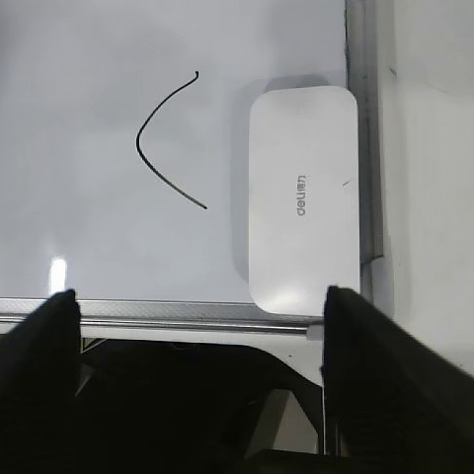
How far apart sideways are the gripper tips and the eraser at (x=302, y=197), and in what direction? right: 2.4 inches
Determine if the end effector, advanced 10 inches along its pointing direction, would still be short of the eraser at (x=302, y=197). nope
